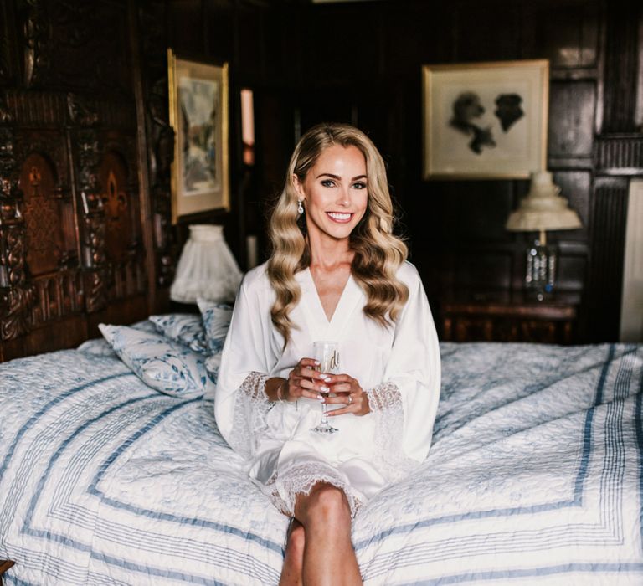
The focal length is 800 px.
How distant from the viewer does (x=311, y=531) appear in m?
2.11

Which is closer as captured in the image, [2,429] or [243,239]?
[2,429]

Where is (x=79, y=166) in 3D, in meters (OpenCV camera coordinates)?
(-1.03, -0.54, 3.38)

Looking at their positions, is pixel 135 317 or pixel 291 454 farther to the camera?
pixel 135 317

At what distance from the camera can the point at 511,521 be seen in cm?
213

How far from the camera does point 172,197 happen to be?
4199 millimetres

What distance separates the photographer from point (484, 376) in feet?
11.1

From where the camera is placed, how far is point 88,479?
2.45 meters

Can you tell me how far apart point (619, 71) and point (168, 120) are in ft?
11.0

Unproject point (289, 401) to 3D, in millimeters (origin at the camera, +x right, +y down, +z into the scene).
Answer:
(-106, 355, 2615)

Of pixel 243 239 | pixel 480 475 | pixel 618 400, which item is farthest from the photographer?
pixel 243 239

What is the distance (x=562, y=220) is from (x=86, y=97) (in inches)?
125

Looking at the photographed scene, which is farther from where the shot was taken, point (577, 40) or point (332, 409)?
point (577, 40)

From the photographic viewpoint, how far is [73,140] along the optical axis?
3.34m

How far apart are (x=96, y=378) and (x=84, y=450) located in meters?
0.50

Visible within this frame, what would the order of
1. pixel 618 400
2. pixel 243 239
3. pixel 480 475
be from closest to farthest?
pixel 480 475 < pixel 618 400 < pixel 243 239

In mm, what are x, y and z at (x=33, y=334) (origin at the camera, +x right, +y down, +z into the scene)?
(-1130, 163, 3137)

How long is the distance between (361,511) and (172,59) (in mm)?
2706

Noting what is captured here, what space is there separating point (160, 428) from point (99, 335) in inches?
38.7

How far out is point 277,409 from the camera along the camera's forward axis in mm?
2652

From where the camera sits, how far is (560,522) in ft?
6.93

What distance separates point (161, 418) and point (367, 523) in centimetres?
91

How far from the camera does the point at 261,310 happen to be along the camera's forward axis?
2.75 metres
